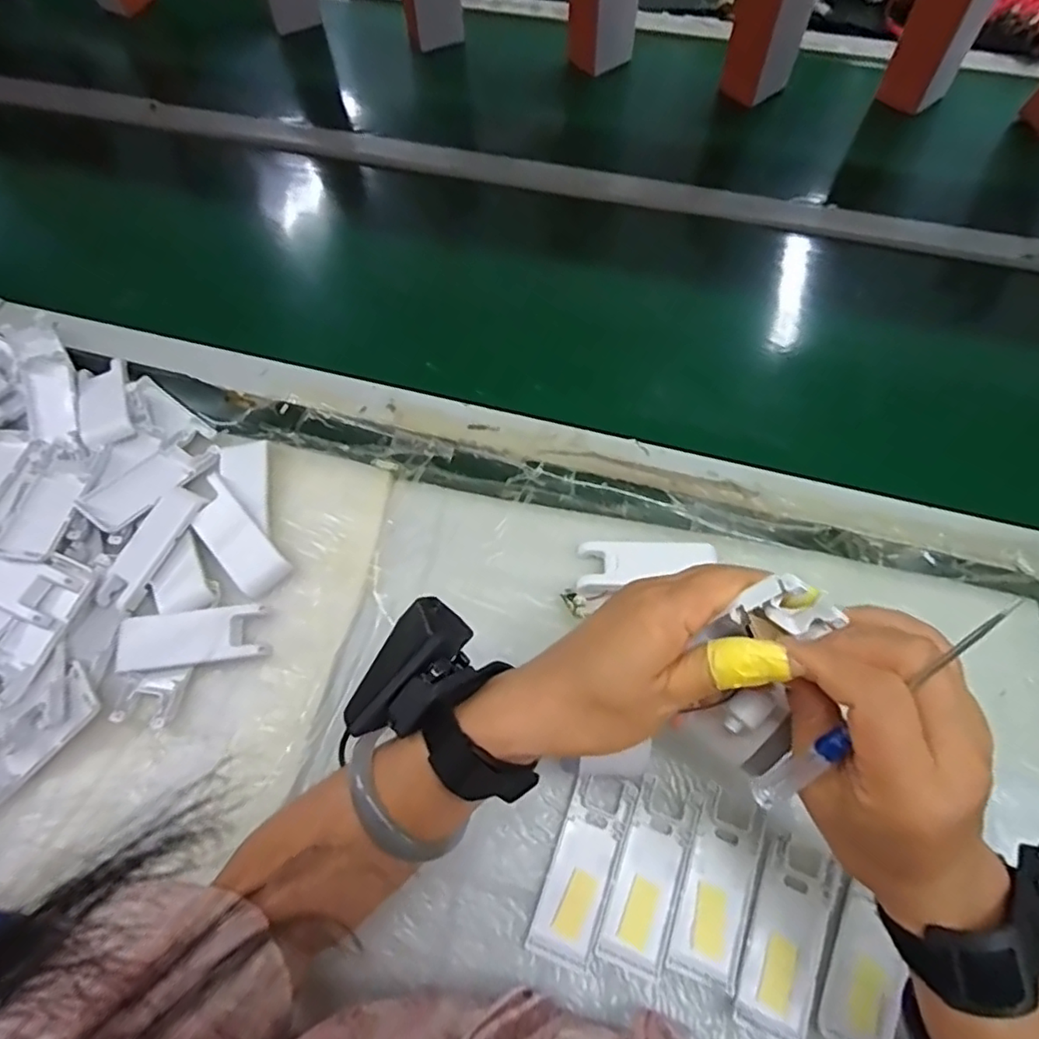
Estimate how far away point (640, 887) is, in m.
0.371
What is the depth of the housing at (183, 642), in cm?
43.7
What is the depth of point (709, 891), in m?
0.365
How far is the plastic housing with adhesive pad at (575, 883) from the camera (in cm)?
38.1
